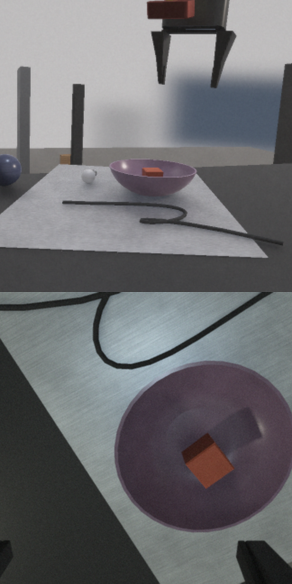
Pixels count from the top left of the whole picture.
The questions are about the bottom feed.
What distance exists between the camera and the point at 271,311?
256mm

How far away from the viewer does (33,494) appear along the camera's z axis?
31.4 cm

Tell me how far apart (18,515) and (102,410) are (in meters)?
0.153

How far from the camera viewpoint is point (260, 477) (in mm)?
279

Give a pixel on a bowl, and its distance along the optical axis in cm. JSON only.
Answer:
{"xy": [185, 418], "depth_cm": 28.3}

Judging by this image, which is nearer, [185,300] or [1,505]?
[185,300]

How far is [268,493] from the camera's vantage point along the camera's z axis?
0.268 meters

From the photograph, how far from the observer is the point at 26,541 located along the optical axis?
33.3 cm

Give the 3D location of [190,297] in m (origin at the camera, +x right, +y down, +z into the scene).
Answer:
(0.039, -0.123, 0.252)

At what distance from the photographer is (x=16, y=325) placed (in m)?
0.260

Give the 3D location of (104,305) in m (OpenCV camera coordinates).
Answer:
(-0.035, -0.114, 0.251)

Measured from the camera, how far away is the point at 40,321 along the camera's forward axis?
0.849ft

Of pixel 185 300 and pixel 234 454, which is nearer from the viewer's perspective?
pixel 185 300

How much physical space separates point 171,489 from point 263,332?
174 mm

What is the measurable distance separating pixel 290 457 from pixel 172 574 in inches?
7.86

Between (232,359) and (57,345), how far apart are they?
0.162 meters

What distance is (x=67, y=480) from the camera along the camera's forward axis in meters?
0.309

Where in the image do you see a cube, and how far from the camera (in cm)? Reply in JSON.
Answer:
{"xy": [207, 460], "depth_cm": 26.0}
